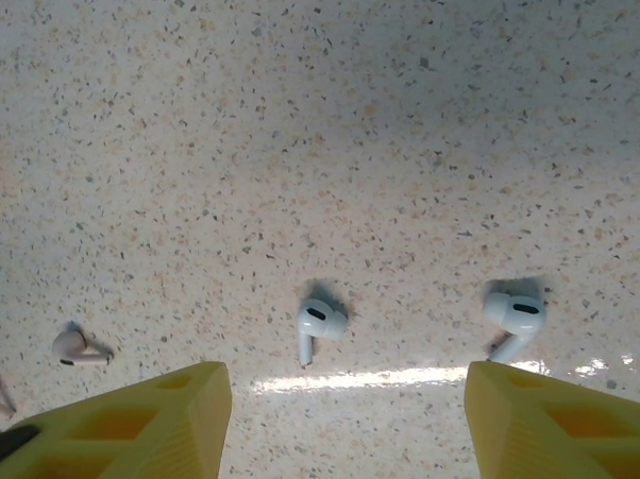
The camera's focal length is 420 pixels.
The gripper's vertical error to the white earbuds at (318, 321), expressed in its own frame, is 4.0 centimeters down.
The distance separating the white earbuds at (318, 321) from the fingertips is 8.3 centimeters.
